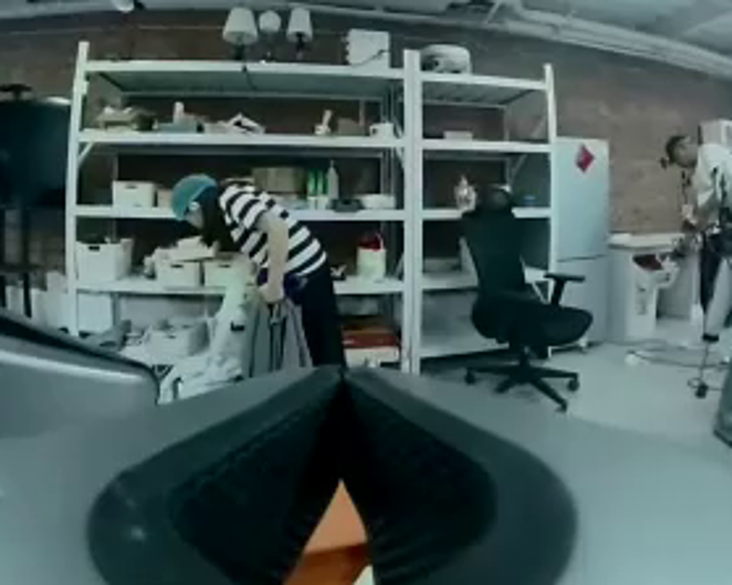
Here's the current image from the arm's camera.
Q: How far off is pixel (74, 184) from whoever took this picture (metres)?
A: 1.879 m
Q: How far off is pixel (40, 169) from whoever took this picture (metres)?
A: 2.005 m
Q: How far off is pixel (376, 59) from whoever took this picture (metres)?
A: 2.085 m
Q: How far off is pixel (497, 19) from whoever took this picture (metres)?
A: 2.564 m
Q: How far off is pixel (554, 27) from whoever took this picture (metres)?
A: 2.574 m
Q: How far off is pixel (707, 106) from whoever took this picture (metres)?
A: 3.323 m
